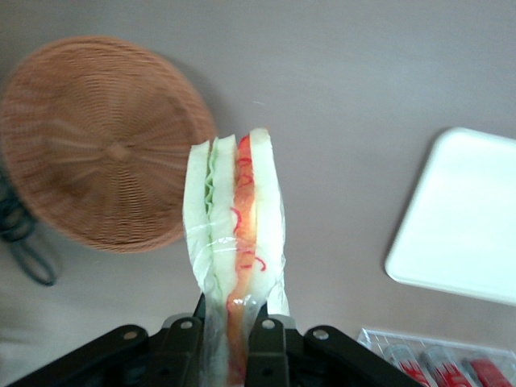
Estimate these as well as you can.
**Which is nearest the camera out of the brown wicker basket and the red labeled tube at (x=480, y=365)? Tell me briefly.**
The brown wicker basket.

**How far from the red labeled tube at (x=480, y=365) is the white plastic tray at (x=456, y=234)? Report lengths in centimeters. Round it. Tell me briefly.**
roughly 27 cm

